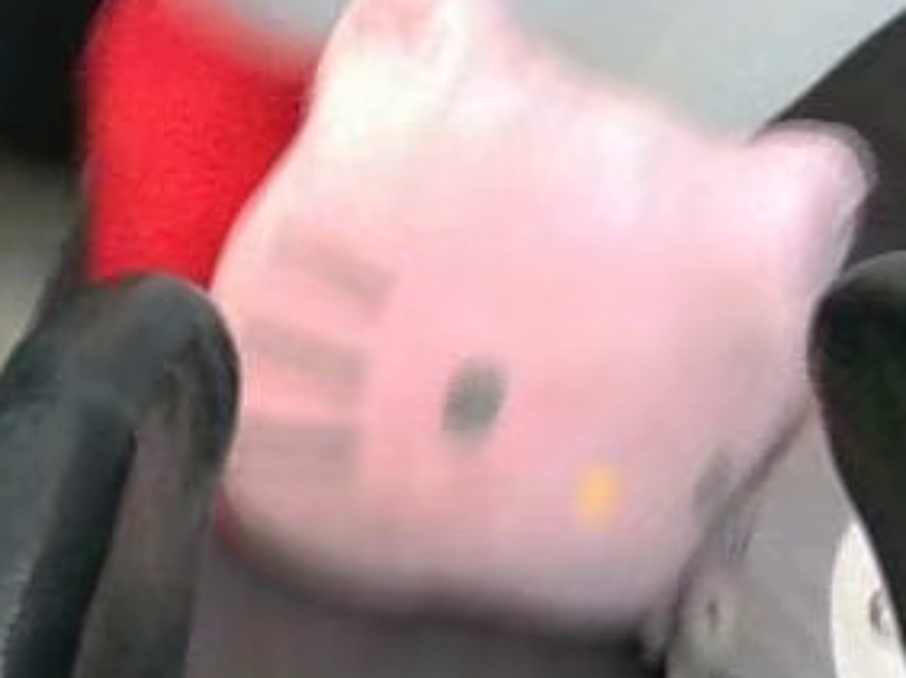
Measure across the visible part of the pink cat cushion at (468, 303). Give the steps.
Actual size ≈ 33.8 cm
Edges: (251, 201), (771, 447)
Size in pixels = √((771 − 251)² + (447 − 201)²) = 575 px
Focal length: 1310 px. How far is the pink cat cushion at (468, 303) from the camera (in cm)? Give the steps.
Distance from the camera = focal length × actual size / size in pixels = 1310 × 33.8 / 575 = 77.0 cm
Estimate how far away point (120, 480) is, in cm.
7.2
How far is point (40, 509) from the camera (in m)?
0.07
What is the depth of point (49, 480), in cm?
6.8
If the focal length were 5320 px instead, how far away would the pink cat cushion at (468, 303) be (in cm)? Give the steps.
Distance from the camera = focal length × actual size / size in pixels = 5320 × 33.8 / 575 = 312.7 cm
